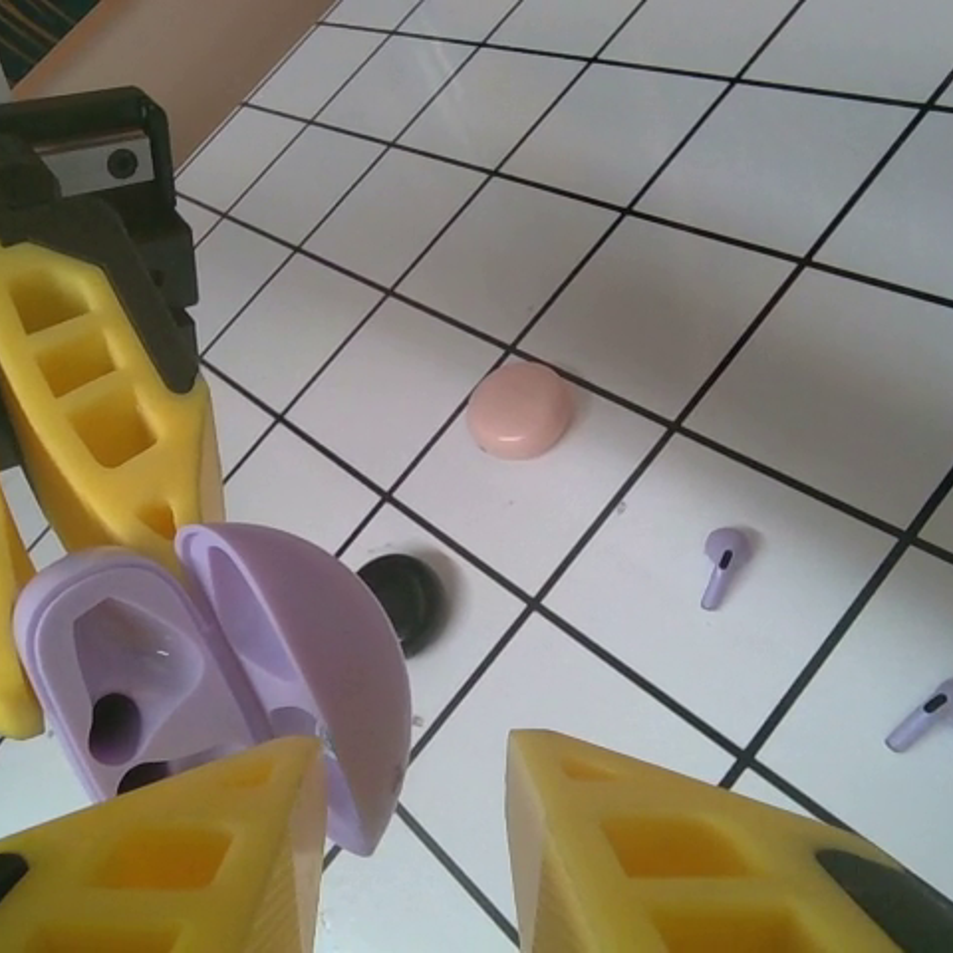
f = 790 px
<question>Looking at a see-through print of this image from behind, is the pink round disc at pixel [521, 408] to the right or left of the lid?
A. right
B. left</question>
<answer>B.</answer>
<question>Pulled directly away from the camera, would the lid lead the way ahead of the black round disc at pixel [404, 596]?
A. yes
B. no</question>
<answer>B.</answer>
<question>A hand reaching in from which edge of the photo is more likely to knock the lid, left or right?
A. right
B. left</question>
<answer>B.</answer>
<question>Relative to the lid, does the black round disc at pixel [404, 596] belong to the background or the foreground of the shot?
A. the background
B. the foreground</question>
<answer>A.</answer>
